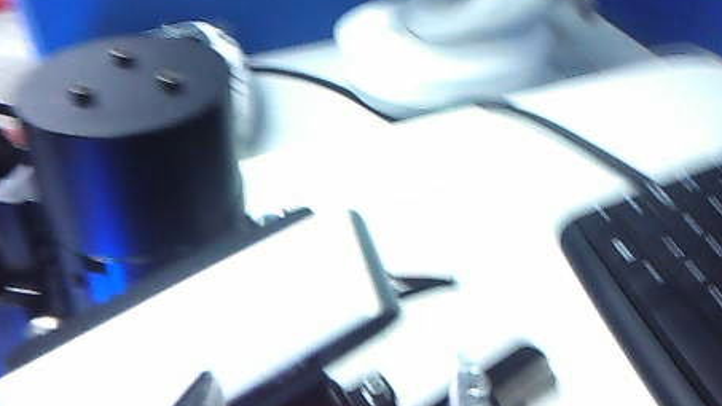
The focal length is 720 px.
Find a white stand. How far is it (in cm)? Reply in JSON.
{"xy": [396, 67], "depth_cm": 65.2}
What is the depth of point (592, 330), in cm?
37.9
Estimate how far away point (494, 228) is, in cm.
45.0
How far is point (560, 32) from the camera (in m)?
0.808
